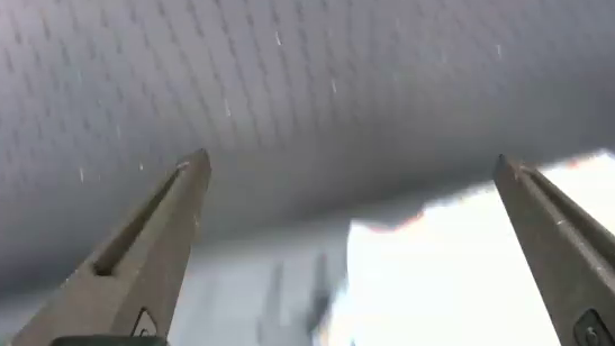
What's the spatial distance between pixel [95, 170] and pixel [153, 19]?
A: 29 inches
B: 16 inches
C: 8 inches
C: 8 inches
Work out how far pixel [274, 178] is from pixel [199, 79].
A: 6 inches
B: 11 inches
A: 6 inches
Checking: how far is pixel [362, 33] from my camera right now?
A: 8 inches
B: 17 inches
B: 17 inches
In the actual world, pixel [426, 174] is how far from pixel [362, 33]?
A: 20 inches
B: 12 inches
C: 7 inches
C: 7 inches
Under 10 inches from the camera, pixel [95, 170]?
A: No
B: Yes
A: No
